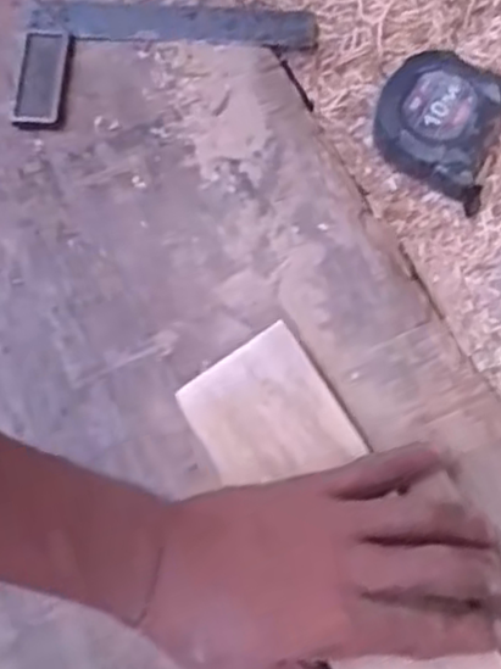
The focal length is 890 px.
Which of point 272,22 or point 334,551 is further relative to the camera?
point 272,22

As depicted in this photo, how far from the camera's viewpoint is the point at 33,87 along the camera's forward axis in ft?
1.866

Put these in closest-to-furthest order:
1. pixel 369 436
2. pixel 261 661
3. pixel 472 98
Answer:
pixel 261 661, pixel 369 436, pixel 472 98

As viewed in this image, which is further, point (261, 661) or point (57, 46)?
point (57, 46)

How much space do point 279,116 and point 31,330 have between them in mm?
204

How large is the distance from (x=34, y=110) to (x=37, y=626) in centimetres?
30.6

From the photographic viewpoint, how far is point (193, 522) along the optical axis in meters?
0.418

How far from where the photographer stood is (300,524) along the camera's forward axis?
0.420 metres

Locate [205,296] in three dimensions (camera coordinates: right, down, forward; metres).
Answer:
(-0.026, -0.023, 0.529)

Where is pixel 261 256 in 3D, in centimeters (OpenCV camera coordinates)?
(0.7, -4.7, 53.9)

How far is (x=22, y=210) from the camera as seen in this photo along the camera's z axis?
55.5cm

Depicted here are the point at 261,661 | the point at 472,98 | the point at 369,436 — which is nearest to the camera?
the point at 261,661

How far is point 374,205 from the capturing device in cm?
55.8

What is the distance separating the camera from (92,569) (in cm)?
39.5

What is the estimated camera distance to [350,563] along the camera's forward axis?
40.8 centimetres

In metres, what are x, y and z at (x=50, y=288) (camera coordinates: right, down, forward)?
(-0.117, -0.028, 0.539)

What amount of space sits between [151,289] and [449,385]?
0.603 feet

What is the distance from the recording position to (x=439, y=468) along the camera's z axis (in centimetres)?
47.0

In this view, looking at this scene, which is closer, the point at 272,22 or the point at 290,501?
the point at 290,501

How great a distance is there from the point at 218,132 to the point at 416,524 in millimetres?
282

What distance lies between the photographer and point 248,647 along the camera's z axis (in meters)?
0.401

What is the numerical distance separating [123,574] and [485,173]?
332mm

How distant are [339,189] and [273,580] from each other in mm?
259
